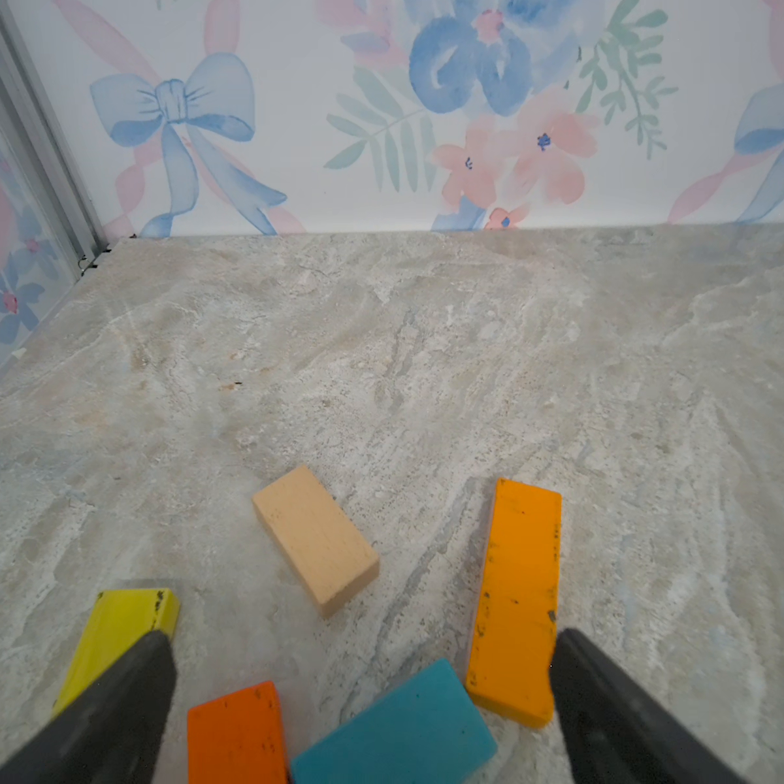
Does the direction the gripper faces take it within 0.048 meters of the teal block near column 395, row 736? No
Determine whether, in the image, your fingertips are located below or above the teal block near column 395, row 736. Above.
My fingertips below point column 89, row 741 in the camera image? No.
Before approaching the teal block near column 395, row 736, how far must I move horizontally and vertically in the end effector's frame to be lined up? Right by 0.009 meters, down by 0.065 meters.
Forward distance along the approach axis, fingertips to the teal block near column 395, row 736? About 0.016 meters.
